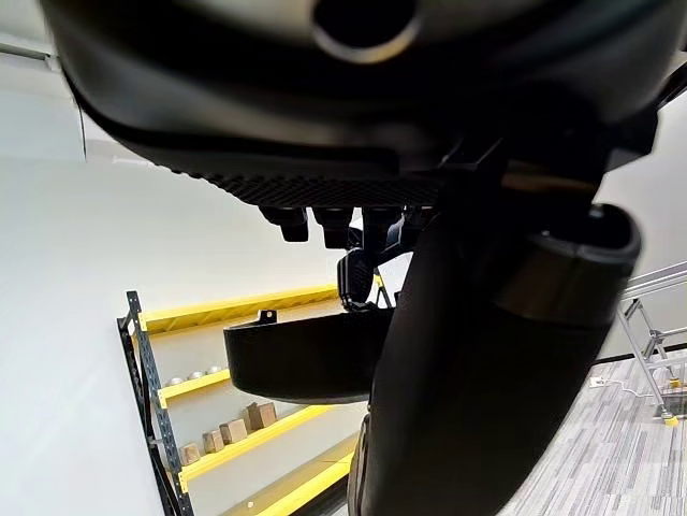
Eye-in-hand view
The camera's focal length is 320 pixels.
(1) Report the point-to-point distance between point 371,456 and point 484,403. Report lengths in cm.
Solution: 4.3
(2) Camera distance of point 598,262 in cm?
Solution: 5.1
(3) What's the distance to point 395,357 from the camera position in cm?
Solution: 7.9
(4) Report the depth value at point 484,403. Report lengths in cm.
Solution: 6.6
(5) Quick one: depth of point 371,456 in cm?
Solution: 9.2
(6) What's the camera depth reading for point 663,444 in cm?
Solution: 141.5
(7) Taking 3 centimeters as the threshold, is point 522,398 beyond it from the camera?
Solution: Yes
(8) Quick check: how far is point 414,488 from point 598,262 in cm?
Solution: 6.9
